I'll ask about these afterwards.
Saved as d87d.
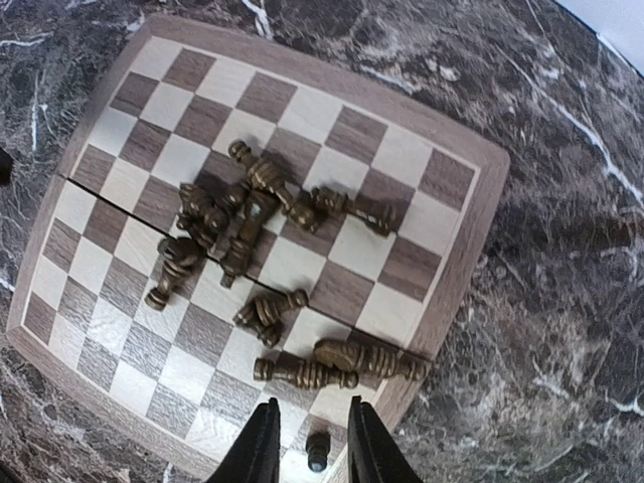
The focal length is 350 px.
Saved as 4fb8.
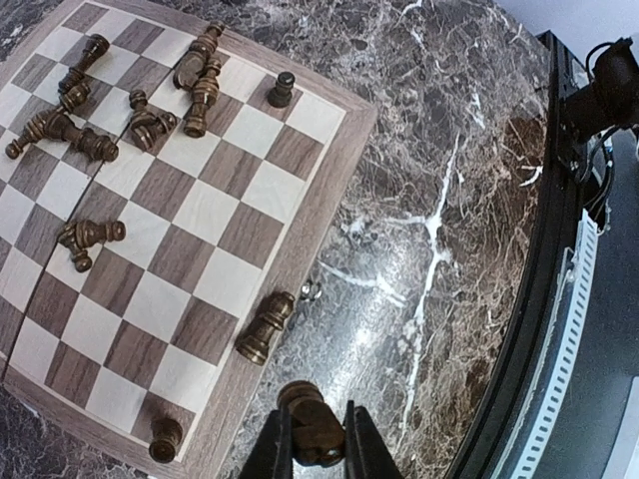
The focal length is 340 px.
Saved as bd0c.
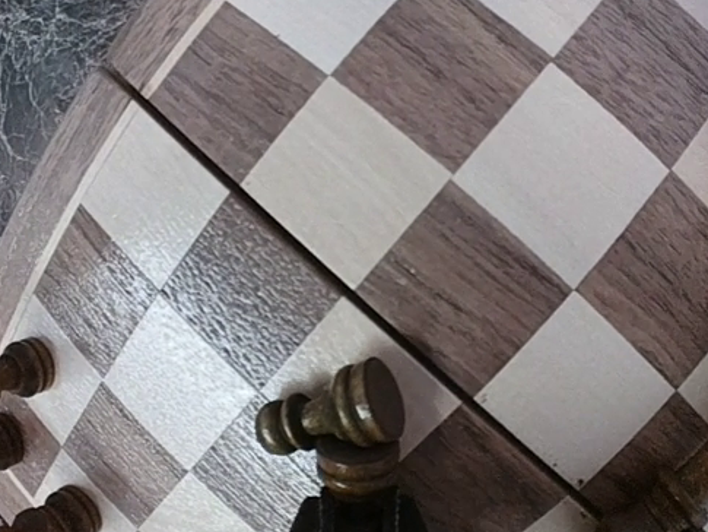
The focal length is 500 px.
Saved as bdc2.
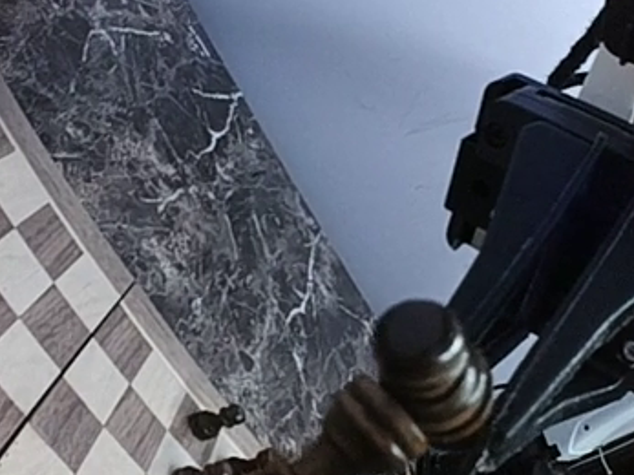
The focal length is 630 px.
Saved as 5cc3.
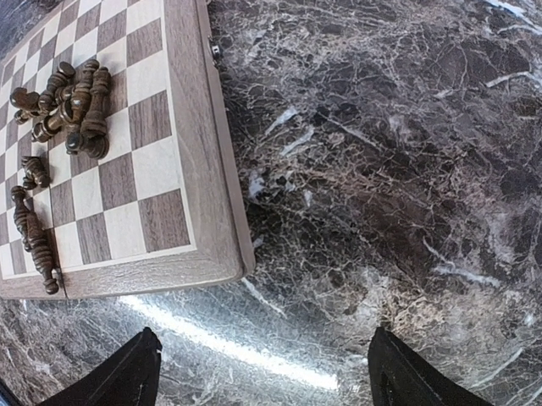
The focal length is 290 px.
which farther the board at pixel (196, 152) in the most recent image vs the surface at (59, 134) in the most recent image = The surface at (59, 134) in the most recent image
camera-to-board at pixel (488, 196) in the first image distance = 19.6cm
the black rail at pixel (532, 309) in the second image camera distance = 27.6cm
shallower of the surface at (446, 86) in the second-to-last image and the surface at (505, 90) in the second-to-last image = The surface at (505, 90) in the second-to-last image
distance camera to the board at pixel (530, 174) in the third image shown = 8.6cm
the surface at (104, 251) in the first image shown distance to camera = 19.7cm
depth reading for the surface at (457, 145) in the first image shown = 19.8cm
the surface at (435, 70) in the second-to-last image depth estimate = 69.4cm
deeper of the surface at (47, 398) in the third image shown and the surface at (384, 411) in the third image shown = The surface at (47, 398) in the third image shown
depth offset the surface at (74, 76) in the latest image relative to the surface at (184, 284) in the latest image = 3.2cm
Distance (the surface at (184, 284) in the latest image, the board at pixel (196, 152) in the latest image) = 7.1cm
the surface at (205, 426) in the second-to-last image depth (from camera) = 30.5cm
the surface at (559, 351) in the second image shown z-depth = 27.6cm
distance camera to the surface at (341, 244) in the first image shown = 19.5cm
